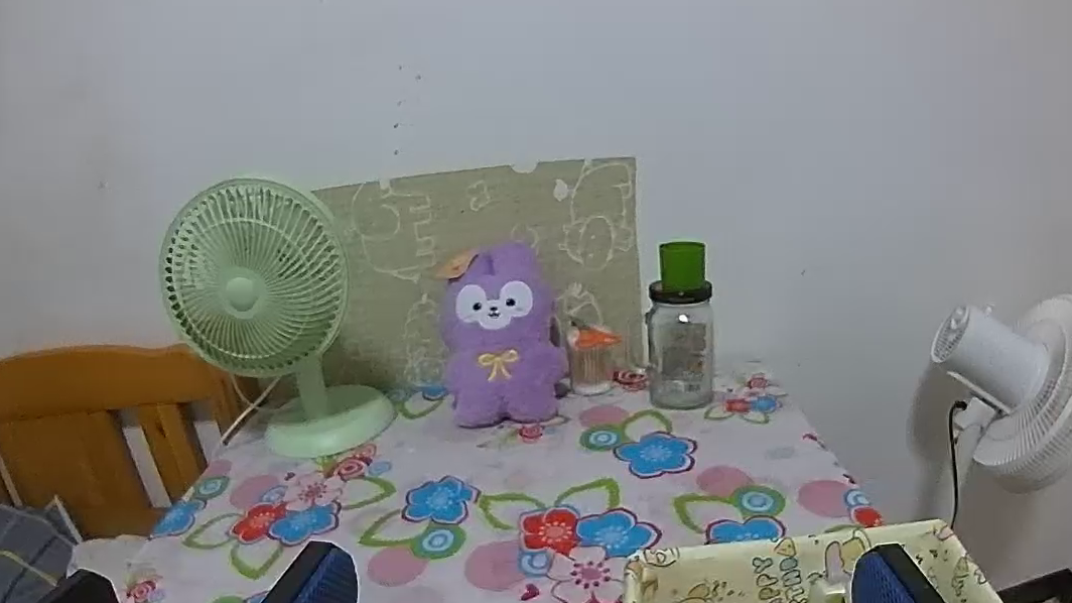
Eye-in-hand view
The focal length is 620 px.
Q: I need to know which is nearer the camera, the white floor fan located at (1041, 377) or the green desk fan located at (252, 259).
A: green desk fan
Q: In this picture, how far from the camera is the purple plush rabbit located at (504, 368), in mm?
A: 696
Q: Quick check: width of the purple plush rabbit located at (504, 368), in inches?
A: 5.1
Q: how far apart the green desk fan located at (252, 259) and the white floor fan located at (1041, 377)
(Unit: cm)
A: 95.1
